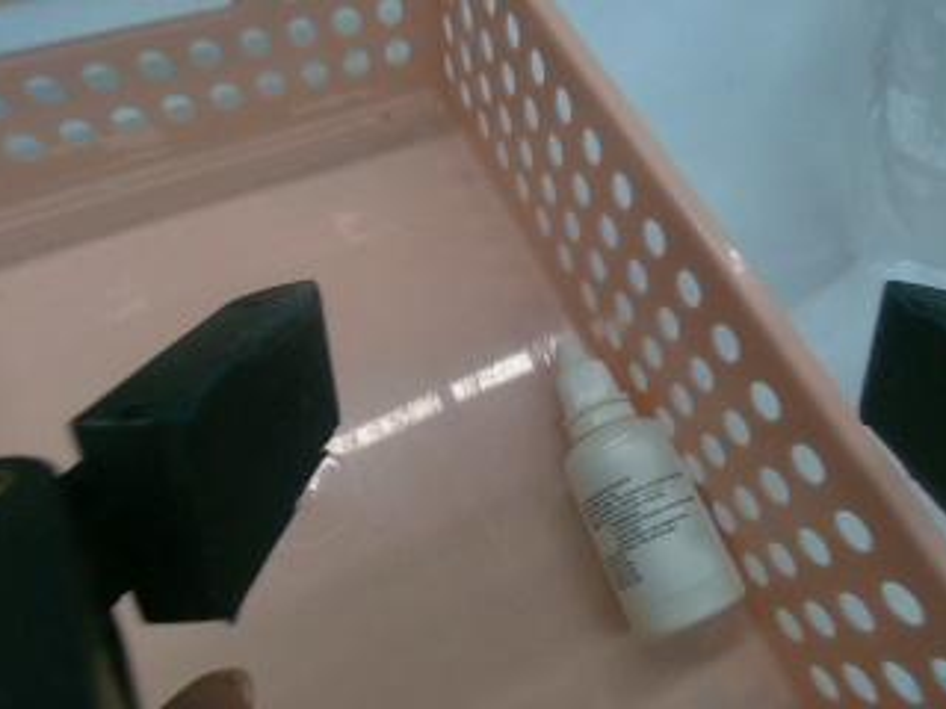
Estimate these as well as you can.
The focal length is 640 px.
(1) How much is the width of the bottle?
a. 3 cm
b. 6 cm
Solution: a
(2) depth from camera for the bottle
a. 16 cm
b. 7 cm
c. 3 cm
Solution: a
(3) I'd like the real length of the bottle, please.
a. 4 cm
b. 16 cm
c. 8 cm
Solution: c
